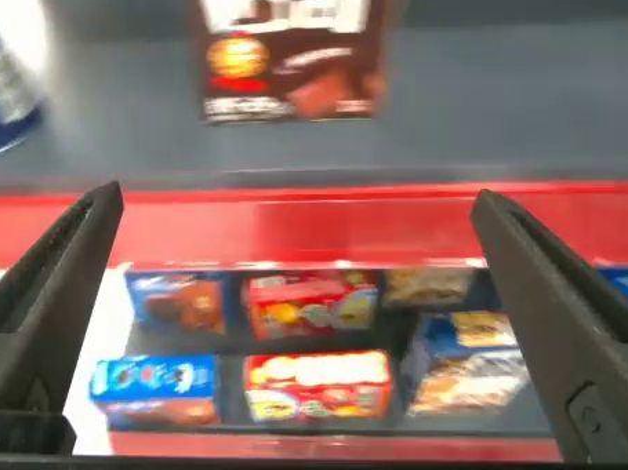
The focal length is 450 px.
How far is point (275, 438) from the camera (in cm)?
50.1
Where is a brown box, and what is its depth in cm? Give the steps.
Pixel: (289, 50)
Edge pixels: (196, 48), (381, 48)
Span in pixels = 381 - 196 = 185 px
Actual span ≈ 8.4 cm
Distance = focal length × actual span / span in pixels = 450 × 8.4 / 185 = 20.4 cm
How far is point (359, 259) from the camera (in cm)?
22.2
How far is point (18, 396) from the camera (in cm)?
7.3
